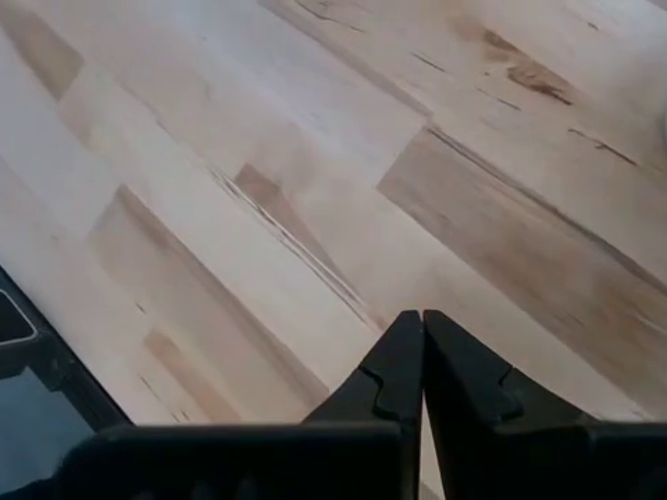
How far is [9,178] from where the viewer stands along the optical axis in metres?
0.301

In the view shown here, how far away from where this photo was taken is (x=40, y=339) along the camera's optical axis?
10.61 inches

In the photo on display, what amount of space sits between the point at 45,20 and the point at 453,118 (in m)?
0.263

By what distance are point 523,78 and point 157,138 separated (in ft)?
0.637

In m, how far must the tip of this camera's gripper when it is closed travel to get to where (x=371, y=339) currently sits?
0.106

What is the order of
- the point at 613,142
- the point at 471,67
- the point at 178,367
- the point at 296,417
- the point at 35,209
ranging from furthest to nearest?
1. the point at 35,209
2. the point at 178,367
3. the point at 296,417
4. the point at 471,67
5. the point at 613,142

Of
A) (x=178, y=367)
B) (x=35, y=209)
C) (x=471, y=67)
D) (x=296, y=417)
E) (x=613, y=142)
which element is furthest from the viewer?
(x=35, y=209)

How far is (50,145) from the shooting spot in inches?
11.40

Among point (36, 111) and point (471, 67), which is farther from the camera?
point (36, 111)

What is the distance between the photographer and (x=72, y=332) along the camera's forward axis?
0.276 meters

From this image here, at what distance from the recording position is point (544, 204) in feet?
0.605

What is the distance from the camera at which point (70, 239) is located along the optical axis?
0.280 m

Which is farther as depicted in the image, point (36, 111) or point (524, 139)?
point (36, 111)

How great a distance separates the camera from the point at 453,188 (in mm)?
199

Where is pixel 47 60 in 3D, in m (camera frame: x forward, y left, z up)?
(0.293, 0.173, 0.116)

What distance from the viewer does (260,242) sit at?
234mm

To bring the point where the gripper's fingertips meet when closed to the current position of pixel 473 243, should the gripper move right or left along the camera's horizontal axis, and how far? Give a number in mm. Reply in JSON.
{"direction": "right", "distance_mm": 40}

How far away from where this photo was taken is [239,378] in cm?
23.5

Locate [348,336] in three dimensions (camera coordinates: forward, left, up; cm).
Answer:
(21.5, -0.8, -4.1)

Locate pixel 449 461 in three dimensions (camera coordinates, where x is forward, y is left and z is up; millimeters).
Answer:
(78, -21, -38)

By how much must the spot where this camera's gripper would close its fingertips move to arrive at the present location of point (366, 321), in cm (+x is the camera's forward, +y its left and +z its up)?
(10.5, 0.7, -1.5)

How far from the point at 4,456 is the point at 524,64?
34.9cm

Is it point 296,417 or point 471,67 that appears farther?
point 296,417

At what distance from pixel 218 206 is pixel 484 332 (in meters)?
0.149

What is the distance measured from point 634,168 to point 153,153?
241 millimetres

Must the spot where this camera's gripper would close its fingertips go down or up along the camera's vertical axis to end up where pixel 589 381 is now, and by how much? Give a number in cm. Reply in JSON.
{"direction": "down", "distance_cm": 3.6}

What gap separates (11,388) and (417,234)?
0.248 metres
